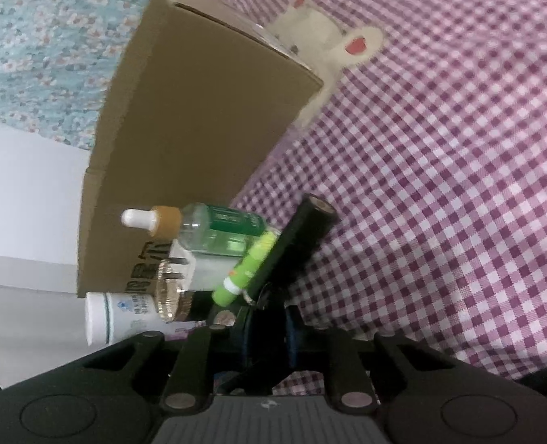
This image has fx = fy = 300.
Q: what depth is point column 423, row 202 at
A: 4.3in from the camera.
Q: how far is it point column 301, row 350 to point column 36, row 221
A: Estimated: 40.7in.
Q: Determine whether point column 301, row 107 is positioned at a distance of less than 3.7in from the camera.
A: No.
Q: Kindly provide the distance between point column 423, row 202 and point column 122, row 248.
A: Around 9.6in, point to point.
Q: For point column 158, row 321 and point column 74, row 324, which is farther from the camera?
A: My answer is point column 74, row 324.
